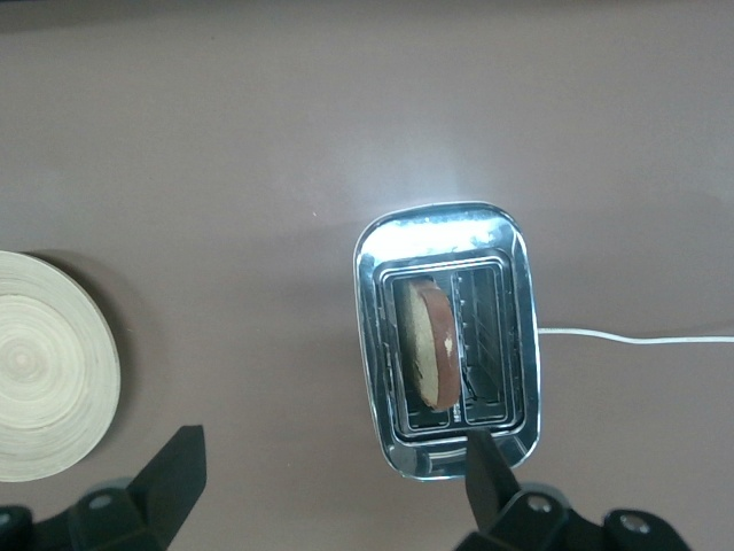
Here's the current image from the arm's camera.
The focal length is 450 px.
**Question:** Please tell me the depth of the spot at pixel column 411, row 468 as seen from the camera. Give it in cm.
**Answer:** 40.4

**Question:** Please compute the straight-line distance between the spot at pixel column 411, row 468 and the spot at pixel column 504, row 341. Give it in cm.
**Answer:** 14.4

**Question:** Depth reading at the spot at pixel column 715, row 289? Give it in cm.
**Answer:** 55.6

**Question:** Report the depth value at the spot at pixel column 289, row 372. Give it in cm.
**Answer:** 58.8

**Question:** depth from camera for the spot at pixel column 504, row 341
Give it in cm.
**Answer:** 39.5

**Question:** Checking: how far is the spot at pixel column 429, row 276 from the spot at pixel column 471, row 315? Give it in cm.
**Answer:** 12.7

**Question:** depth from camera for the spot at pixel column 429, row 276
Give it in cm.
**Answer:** 38.4

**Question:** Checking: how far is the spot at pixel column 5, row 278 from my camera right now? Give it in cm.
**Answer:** 55.9

